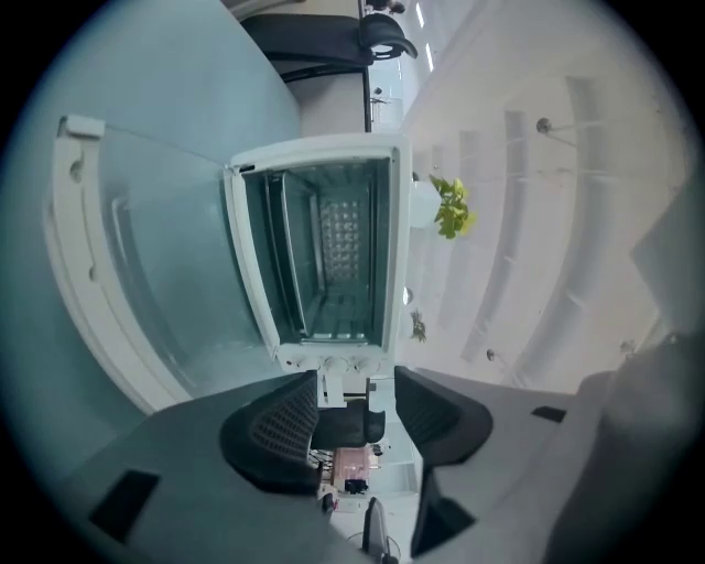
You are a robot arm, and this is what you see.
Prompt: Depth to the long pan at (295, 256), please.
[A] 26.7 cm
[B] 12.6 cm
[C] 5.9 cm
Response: [A]

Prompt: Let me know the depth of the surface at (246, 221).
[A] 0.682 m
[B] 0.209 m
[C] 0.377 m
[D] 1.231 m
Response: [B]

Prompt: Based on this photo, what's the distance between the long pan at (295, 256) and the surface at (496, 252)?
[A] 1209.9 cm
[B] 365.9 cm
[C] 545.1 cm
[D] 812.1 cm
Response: [B]

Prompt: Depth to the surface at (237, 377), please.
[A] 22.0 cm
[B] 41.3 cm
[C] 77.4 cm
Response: [A]

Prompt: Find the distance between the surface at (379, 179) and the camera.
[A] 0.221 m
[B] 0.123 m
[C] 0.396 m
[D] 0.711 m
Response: [A]

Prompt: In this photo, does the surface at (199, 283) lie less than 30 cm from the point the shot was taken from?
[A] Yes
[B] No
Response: [A]

